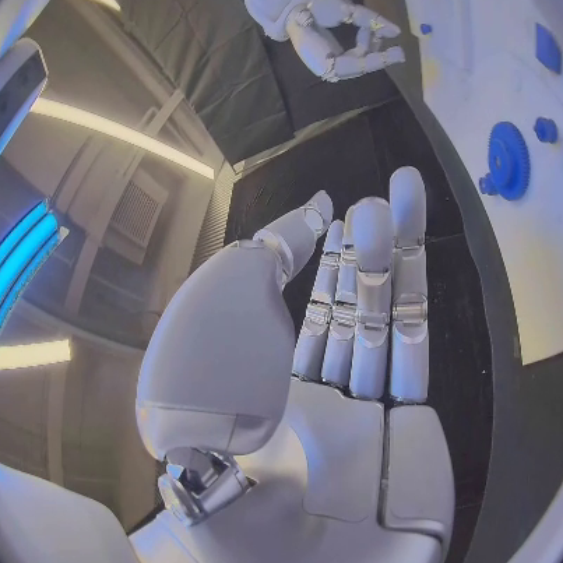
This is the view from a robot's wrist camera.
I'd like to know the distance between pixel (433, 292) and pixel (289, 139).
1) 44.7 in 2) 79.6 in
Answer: 1)
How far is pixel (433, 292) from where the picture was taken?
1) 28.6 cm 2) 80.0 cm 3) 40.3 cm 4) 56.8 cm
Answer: 4)
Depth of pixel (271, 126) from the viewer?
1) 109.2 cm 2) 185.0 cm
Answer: 1)
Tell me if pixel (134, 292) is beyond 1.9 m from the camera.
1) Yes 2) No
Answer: 2)
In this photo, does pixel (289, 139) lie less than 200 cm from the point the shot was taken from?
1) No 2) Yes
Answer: 2)
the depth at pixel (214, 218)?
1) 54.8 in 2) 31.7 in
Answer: 1)
